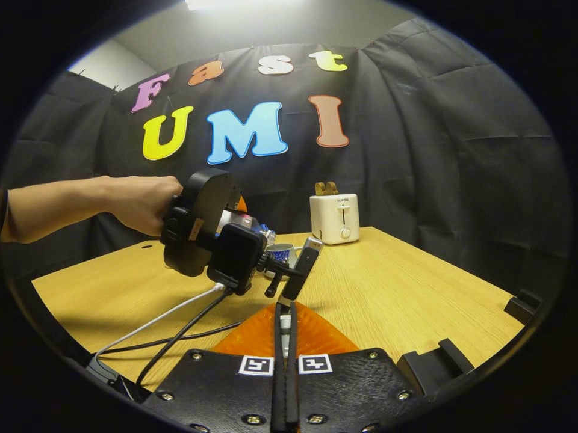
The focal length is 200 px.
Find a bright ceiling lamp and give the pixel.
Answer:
(206, 3)

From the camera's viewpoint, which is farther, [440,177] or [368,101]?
[368,101]

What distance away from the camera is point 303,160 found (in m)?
0.761

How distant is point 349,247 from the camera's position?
0.513 metres

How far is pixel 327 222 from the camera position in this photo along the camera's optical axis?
56.0cm

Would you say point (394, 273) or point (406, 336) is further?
point (394, 273)

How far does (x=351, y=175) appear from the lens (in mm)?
774

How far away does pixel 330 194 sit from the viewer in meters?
0.617

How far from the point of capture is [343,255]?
17.90 inches

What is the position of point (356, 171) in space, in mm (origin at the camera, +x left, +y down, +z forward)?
(-292, -220, 772)

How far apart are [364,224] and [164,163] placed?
970 millimetres

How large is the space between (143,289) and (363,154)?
930mm

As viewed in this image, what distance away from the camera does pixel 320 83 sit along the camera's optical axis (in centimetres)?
73.0

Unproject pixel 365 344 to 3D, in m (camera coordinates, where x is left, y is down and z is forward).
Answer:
(-0.079, 0.145, 0.142)

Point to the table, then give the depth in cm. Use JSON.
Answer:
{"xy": [391, 294], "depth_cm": 23.0}

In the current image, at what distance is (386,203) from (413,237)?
0.657ft

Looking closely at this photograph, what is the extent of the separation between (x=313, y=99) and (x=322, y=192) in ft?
1.765

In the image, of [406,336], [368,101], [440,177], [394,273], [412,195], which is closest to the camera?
[406,336]

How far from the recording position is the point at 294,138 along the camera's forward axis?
75.0 centimetres
